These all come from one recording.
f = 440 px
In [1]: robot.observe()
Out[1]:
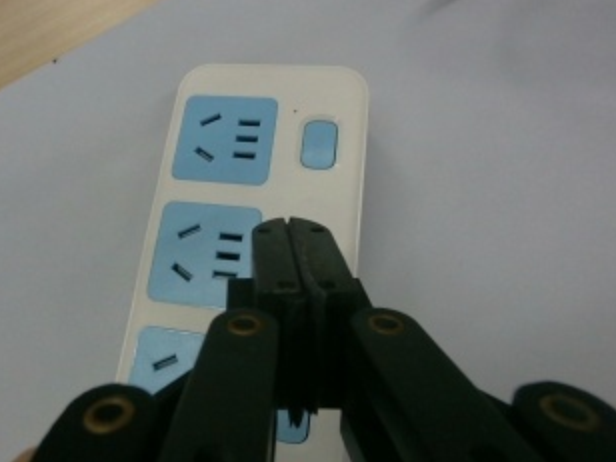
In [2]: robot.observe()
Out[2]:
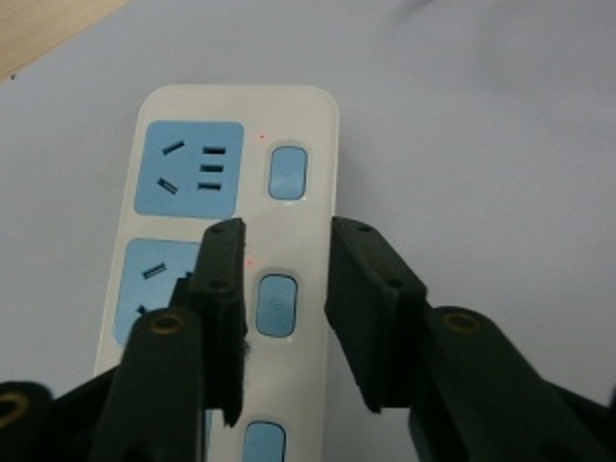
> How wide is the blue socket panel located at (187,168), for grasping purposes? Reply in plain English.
The blue socket panel located at (187,168) is roughly 3.4 cm across.
